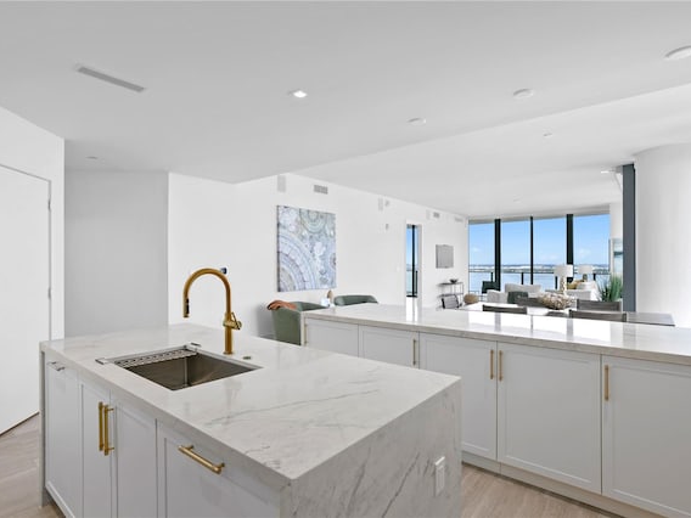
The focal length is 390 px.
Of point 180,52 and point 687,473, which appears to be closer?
point 687,473

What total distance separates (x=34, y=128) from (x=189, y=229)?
199 centimetres

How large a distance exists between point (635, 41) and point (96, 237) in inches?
202

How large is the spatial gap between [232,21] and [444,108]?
63.8 inches

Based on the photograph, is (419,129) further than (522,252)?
No

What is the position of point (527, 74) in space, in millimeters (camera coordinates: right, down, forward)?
(1077, -1090, 2323)

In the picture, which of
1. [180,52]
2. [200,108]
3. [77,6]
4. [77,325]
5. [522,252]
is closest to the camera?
[77,6]

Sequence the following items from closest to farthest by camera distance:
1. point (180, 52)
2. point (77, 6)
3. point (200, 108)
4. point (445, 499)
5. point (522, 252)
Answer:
point (445, 499) < point (77, 6) < point (180, 52) < point (200, 108) < point (522, 252)

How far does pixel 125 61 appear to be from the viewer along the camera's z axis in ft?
7.09

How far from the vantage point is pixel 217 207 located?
5312mm

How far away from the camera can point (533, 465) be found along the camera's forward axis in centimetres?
213

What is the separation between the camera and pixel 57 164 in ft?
11.5

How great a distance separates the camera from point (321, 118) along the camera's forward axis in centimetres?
304

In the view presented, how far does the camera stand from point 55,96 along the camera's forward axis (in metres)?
2.63

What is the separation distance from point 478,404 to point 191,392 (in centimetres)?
170

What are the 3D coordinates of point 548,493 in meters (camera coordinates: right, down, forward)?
(1.10, 1.27, 2.13)

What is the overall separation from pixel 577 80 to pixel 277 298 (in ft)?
15.2

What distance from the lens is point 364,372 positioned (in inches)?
58.2

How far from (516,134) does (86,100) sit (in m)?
3.97

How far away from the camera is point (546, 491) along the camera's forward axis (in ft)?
7.03

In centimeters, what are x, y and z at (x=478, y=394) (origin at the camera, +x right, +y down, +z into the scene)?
(78, 80, 231)

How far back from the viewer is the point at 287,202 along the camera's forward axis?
617 centimetres

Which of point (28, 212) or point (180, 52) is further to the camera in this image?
point (28, 212)
